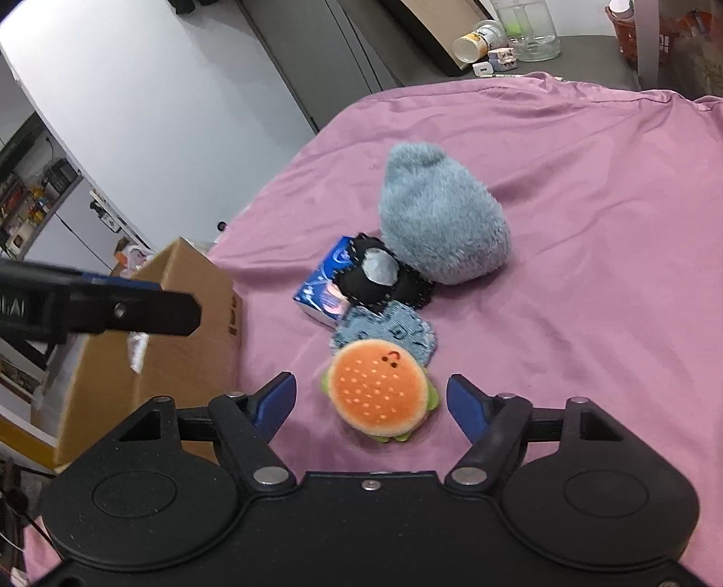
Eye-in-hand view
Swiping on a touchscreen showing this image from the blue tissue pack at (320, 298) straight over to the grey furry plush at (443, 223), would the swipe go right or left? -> right
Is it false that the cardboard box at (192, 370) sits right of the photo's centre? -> yes
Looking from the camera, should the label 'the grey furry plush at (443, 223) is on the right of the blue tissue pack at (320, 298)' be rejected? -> no
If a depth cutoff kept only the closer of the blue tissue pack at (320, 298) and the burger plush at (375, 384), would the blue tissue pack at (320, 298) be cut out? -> yes
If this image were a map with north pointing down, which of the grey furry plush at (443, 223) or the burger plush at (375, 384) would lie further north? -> the burger plush
